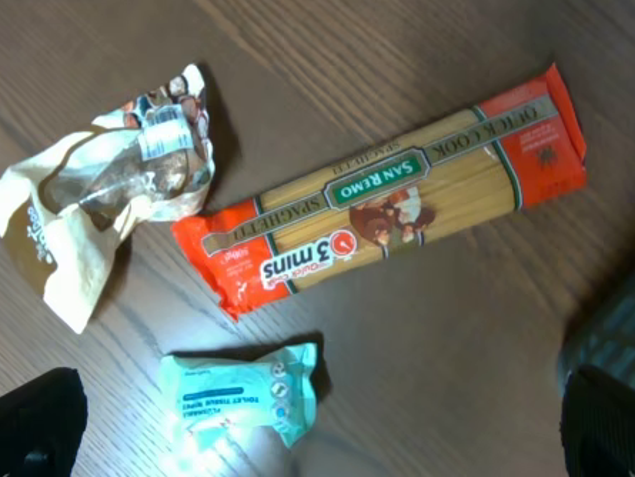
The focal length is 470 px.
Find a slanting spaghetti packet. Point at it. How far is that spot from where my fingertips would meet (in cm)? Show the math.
Where the fingertips would meet: pixel (282, 396), depth ~ 9.5 cm
Slanting spaghetti packet: pixel (491, 160), depth ~ 33.9 cm
Ahead = object depth - fingertip depth = 33.9 - 9.5 = 24.4 cm
Right of the fingertips ~ 15.1 cm
Down from the fingertips ~ -8.6 cm
Total distance = sqrt(ahead**2 + right**2 + down**2) = sqrt(24.4**2 + 15.1**2 + (-8.6)**2) = 30.0 cm
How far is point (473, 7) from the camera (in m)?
0.374
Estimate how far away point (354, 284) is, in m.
0.380
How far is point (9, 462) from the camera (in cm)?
6.2
